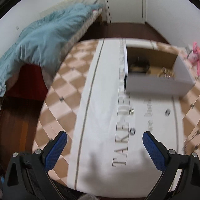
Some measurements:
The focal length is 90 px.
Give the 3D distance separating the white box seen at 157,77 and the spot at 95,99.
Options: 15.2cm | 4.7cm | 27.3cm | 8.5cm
15.2cm
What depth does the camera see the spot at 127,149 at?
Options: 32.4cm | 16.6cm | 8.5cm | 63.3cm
16.6cm
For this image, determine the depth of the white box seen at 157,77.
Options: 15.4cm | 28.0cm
15.4cm
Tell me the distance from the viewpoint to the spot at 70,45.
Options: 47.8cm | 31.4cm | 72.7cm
47.8cm
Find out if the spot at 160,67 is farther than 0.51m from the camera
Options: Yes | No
No
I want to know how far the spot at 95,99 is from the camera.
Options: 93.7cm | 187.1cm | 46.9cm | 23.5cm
23.5cm
